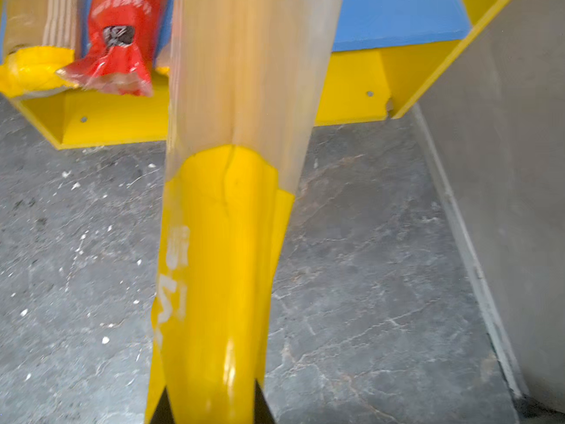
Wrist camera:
Q: With the spot at pixel column 51, row 16 as zero, what's the depth of the spot at pixel column 69, row 142?
A: Around 13.3 centimeters, I think.
Q: Can you tell me whether the spot at pixel column 353, row 397 or the spot at pixel column 437, row 240 is closer to the camera?
A: The spot at pixel column 353, row 397, it seems.
Q: Find the depth of the spot at pixel column 105, row 227.
A: About 35.1 centimeters.
Q: distance from camera to the spot at pixel column 70, row 245?
A: Depth: 33.4 centimeters.
Q: In this picture, how far from the camera is the spot at pixel column 89, row 271?
A: The spot at pixel column 89, row 271 sits about 33.1 centimeters away.
